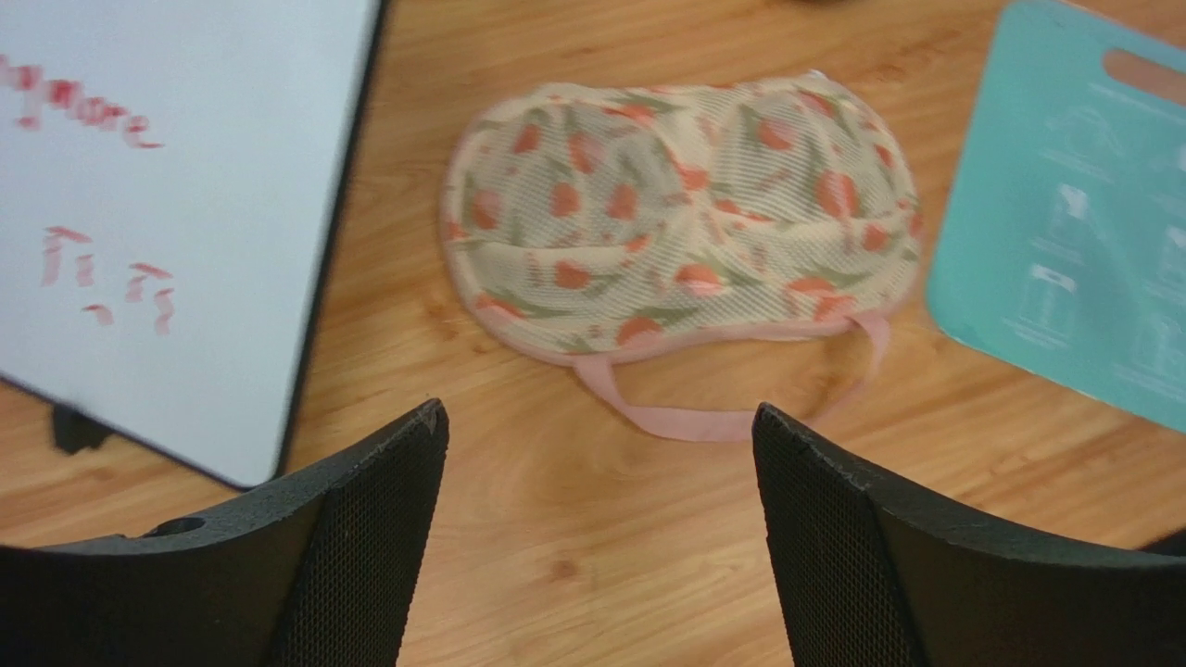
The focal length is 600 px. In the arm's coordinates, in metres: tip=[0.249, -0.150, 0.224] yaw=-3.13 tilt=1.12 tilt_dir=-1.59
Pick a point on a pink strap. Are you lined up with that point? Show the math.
Pink strap: pixel (669, 422)
Going straight down, the gripper lands at: (577, 460)
Offset right in the picture ≈ 0.056 m
Offset up in the picture ≈ 0.023 m
Picture right, in the arm's axes = (cos(yaw), sin(yaw)) = (cos(-3.13), sin(-3.13)) = (-1.000, -0.012)
Picture up, in the arm's axes = (-sin(yaw), cos(yaw)) = (0.012, -1.000)
Move = offset right × picture right + offset up × picture up = 0.056 × (-1.000, -0.012) + 0.023 × (0.012, -1.000) = (-0.056, -0.024) m
Target = tip + move = (0.249, -0.150) + (-0.056, -0.024) = (0.193, -0.174) m
Distance to move = √((-0.056)² + (-0.024)²) = 0.061 m
Lined up (within 0.02 m)? 0.061 ≥ 0.02, so no
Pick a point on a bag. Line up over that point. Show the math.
Bag: pixel (673, 219)
Going straight down, the gripper lands at: (577, 460)
Offset right in the picture ≈ 0.053 m
Offset up in the picture ≈ 0.139 m
Picture right, in the arm's axes = (cos(yaw), sin(yaw)) = (cos(-3.13), sin(-3.13)) = (-1.000, -0.012)
Picture up, in the arm's axes = (-sin(yaw), cos(yaw)) = (0.012, -1.000)
Move = offset right × picture right + offset up × picture up = 0.053 × (-1.000, -0.012) + 0.139 × (0.012, -1.000) = (-0.051, -0.140) m
Target = tip + move = (0.249, -0.150) + (-0.051, -0.140) = (0.198, -0.290) m
Distance to move = √((-0.051)² + (-0.140)²) = 0.149 m
Lined up before moving (within 0.02 m)? 0.149 ≥ 0.02, so no
